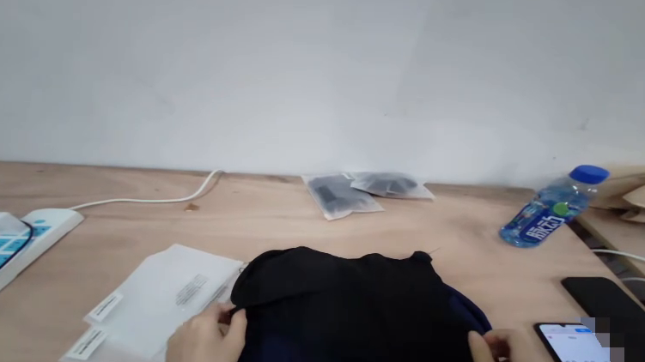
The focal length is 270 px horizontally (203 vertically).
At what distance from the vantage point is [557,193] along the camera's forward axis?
0.44m

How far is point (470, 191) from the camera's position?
0.67 meters

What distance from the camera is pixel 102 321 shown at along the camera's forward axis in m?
0.34

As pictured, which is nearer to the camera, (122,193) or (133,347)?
(133,347)

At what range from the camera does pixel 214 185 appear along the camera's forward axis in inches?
25.78

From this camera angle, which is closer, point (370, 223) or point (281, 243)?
point (281, 243)

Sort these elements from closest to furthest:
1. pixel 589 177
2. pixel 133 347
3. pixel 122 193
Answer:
pixel 133 347 → pixel 589 177 → pixel 122 193

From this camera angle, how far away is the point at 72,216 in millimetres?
525

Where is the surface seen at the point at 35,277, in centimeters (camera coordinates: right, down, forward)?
(-47.5, 21.0, 42.2)

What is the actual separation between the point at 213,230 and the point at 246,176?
0.764 ft

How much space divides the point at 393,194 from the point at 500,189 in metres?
0.30

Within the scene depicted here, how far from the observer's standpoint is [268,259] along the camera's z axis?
424mm

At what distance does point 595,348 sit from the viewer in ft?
1.03

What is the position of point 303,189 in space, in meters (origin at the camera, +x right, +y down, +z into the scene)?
(-0.044, 0.029, 0.645)

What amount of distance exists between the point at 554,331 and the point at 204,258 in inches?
20.63

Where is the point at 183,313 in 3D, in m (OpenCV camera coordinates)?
(-0.197, 0.246, 0.353)

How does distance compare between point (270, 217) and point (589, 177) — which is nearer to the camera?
point (589, 177)

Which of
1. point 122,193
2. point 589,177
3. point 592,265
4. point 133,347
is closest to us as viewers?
point 133,347

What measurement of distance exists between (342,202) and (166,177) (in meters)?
0.45

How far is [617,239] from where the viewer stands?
51.3cm

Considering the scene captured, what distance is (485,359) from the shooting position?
0.793ft

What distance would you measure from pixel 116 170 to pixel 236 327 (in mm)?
655

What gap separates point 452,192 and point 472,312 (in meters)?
0.39
